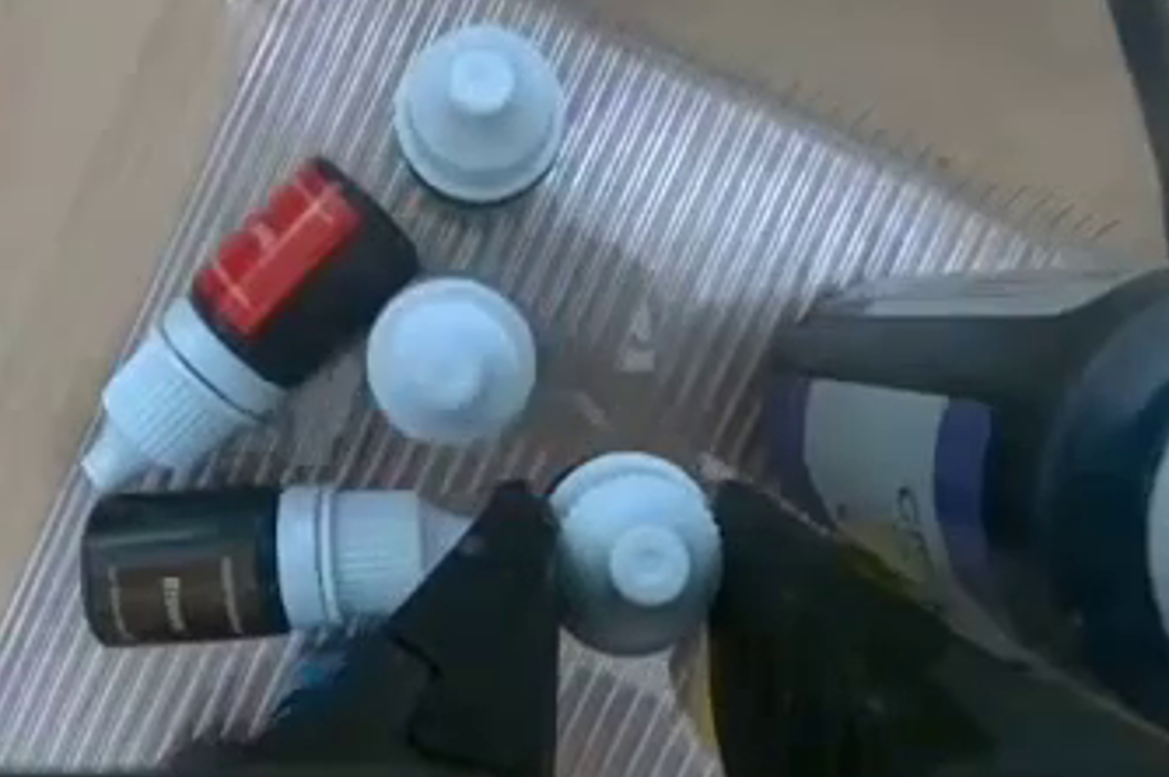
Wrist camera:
width of the white cap at column 481, row 89: 17 mm
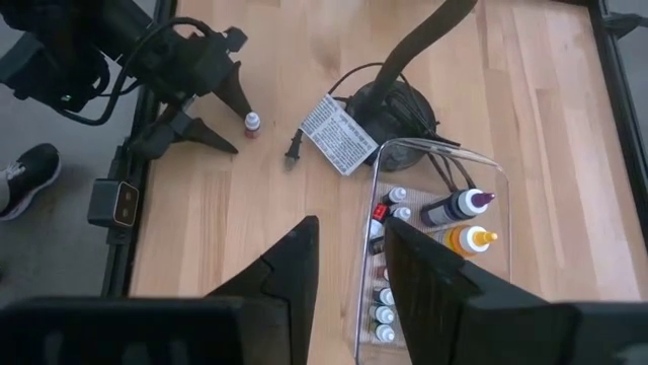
width of the bottle at column 458, row 208: 32 mm
